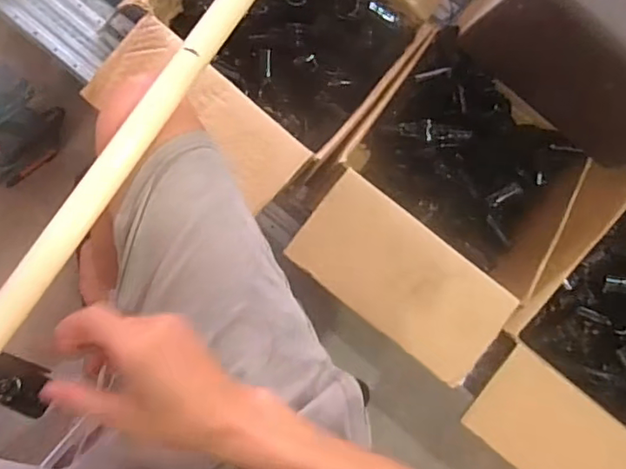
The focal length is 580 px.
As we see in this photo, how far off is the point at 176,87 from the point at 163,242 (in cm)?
12.9

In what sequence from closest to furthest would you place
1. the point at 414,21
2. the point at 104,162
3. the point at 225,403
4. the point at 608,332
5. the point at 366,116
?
the point at 225,403
the point at 104,162
the point at 366,116
the point at 414,21
the point at 608,332

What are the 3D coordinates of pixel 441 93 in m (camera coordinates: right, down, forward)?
(0.184, -0.210, 0.852)

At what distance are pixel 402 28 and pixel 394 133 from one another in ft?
0.505

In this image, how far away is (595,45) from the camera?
640mm

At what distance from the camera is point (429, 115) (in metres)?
0.868

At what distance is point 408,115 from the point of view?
0.864 meters

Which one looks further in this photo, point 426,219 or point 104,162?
point 426,219

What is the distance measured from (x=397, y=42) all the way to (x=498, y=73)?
0.490 feet

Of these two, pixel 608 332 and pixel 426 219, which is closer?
pixel 426 219

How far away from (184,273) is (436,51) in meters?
0.547

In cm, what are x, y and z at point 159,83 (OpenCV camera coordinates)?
(-12.7, -12.5, 45.9)

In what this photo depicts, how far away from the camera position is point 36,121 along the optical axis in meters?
0.852

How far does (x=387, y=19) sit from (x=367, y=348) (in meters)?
0.528

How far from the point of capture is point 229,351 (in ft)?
1.497

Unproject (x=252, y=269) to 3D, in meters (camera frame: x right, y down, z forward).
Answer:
(-0.052, 0.027, 0.482)

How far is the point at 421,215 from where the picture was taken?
809mm

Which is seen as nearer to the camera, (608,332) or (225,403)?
(225,403)

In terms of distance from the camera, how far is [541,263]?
0.787m

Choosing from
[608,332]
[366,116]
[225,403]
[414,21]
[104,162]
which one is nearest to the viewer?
[225,403]

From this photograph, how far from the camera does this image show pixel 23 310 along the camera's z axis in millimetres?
423

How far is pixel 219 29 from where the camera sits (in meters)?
0.477

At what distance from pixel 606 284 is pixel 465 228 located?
240 mm
